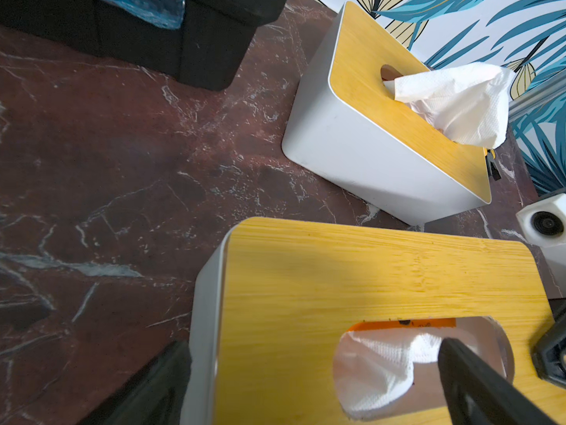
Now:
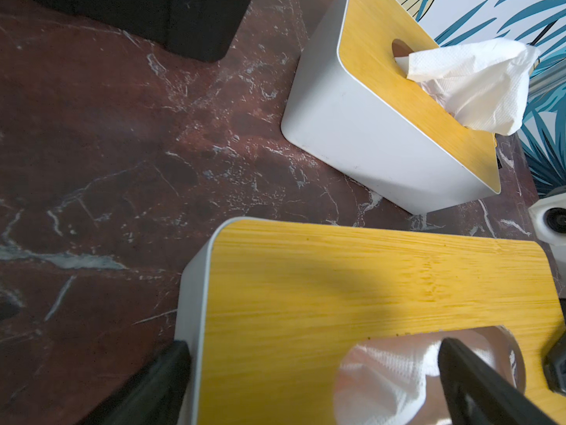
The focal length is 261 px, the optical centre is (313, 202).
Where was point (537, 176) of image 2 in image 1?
[540, 186]
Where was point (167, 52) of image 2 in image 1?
[180, 83]
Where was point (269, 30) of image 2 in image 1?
[271, 58]
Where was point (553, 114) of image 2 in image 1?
[553, 124]
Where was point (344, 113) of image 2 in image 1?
[338, 133]
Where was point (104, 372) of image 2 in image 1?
[121, 370]
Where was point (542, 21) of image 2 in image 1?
[534, 37]
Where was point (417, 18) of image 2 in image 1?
[411, 40]
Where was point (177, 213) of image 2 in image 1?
[187, 227]
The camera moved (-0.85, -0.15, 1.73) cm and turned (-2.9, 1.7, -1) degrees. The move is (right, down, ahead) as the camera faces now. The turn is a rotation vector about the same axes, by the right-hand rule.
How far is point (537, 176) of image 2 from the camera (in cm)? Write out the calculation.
In image 1: (540, 186)
Lens distortion: small
With the camera's turn undone = (540, 186) rotated by (2.9, -1.7, 1) degrees = (528, 177)
Parallax in x = 528 - 537 = -9 px, too small to triangulate
Depth: about 68.5 cm
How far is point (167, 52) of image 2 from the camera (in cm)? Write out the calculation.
In image 1: (180, 83)
Lens distortion: small, but non-square pixels can throw off triangulation
Depth: about 20.7 cm
